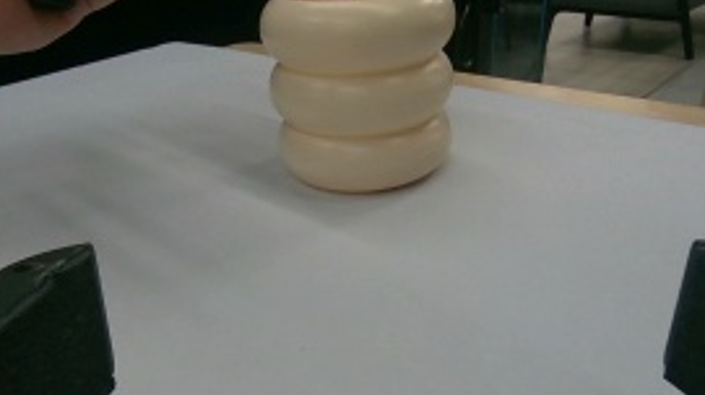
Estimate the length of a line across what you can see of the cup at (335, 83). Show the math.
Actual span ≈ 9.7 cm
Endpoints: (269, 83), (451, 83)
Apparent span = 451 − 269 = 182 px
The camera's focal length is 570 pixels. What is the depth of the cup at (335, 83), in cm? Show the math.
Distance = focal length × actual span ÷ apparent span = 570 × 9.7 ÷ 182 = 30.4 cm
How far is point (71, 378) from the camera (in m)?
0.079
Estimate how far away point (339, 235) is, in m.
0.280
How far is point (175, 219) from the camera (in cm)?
30.6
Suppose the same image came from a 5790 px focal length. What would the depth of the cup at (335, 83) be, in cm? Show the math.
Distance = focal length × actual span ÷ apparent span = 5790 × 9.7 ÷ 182 = 308.6 cm
